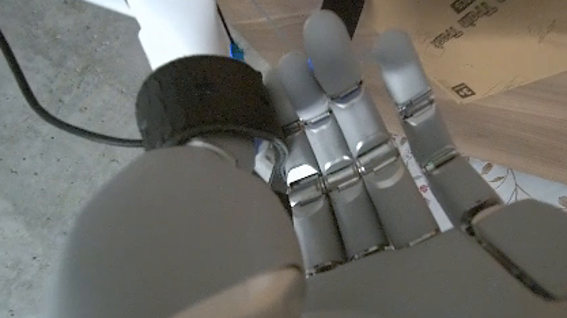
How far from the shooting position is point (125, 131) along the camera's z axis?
2.571 feet

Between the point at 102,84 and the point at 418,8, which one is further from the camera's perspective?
the point at 102,84

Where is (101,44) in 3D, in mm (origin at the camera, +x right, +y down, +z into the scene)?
(-372, -220, 727)

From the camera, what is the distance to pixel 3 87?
2.220 ft

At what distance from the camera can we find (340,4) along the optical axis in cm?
26.1

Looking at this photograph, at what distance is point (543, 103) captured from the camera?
1.010 ft

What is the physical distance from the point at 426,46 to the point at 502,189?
367 mm

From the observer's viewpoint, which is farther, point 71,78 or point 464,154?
point 71,78

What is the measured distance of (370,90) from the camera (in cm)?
59.3

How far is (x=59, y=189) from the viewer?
2.467 ft

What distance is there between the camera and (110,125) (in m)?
0.770

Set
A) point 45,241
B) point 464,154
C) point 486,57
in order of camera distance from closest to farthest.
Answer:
1. point 486,57
2. point 464,154
3. point 45,241

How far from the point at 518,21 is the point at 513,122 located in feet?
0.833

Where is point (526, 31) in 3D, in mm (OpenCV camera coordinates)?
(164, -79, 182)

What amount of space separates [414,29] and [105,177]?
75.5 centimetres

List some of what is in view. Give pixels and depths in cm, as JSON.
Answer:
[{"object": "box", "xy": [559, 4], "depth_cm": 15.5}]

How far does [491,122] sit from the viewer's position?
1.333ft

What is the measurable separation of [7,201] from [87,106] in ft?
0.757
